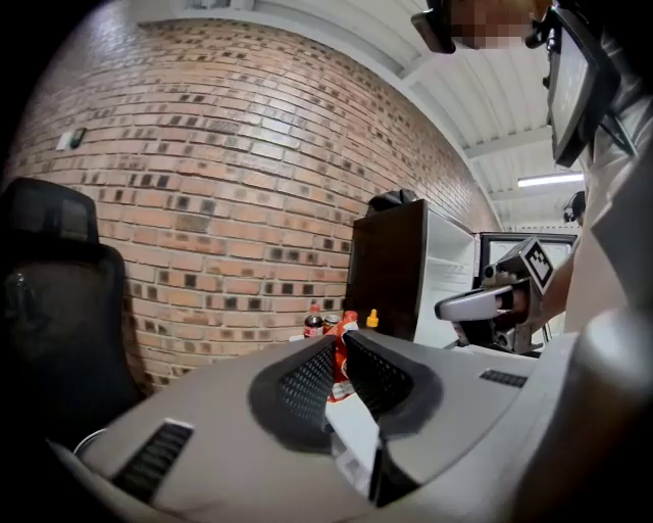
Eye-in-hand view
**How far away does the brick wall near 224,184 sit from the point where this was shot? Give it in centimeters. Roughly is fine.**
About 41 centimeters.

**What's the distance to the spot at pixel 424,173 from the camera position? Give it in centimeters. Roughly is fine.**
Roughly 93 centimeters from the viewpoint.

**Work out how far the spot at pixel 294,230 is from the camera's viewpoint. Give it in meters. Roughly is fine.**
0.53 meters or so.

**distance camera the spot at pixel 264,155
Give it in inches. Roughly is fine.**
The camera is 18 inches from the spot at pixel 264,155.

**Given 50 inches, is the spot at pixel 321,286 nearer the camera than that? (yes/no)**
yes

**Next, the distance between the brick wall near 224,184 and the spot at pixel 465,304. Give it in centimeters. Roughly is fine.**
Roughly 65 centimeters.

